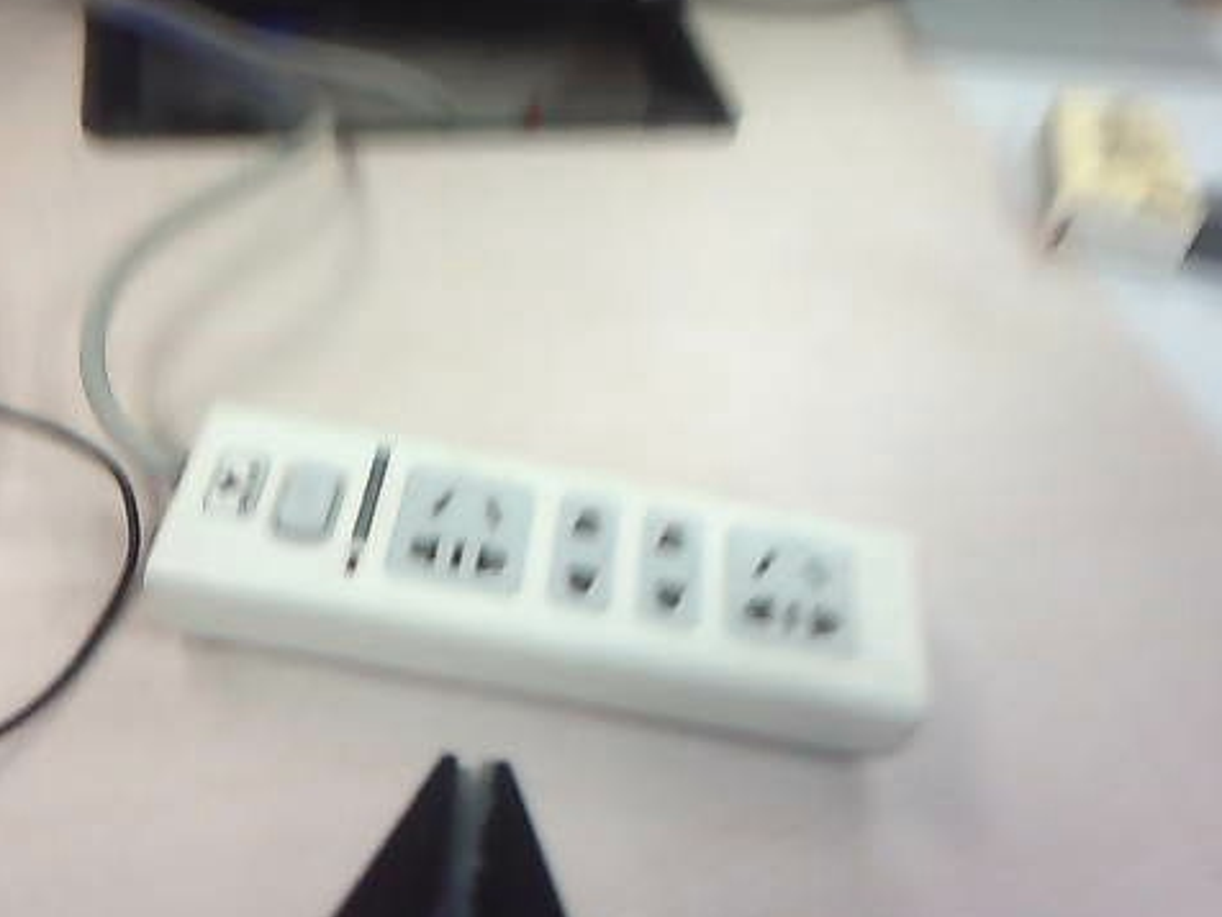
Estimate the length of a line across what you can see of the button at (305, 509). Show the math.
Actual size ~ 2.1 cm
Edges: (297, 539), (318, 465)
Apparent size = sqrt((318 - 297)**2 + (539 - 465)**2) = 77 px
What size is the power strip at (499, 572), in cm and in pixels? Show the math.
Actual size ~ 19.3 cm
Edges: (168, 510), (922, 652)
Apparent size = sqrt((922 - 168)**2 + (652 - 510)**2) = 767 px
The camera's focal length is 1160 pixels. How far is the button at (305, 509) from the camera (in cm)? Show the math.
Depth = focal length * actual size / apparent size = 1160 * 2.1 / 77 = 31.6 cm
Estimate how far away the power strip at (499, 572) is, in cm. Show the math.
Depth = focal length * actual size / apparent size = 1160 * 19.3 / 767 = 29.2 cm
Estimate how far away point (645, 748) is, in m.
0.305
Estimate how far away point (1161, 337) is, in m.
0.452
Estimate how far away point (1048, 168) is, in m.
0.490
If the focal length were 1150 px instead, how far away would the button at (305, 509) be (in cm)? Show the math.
Depth = focal length * actual size / apparent size = 1150 * 2.1 / 77 = 31.4 cm
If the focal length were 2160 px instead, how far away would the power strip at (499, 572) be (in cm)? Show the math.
Depth = focal length * actual size / apparent size = 2160 * 19.3 / 767 = 54.4 cm
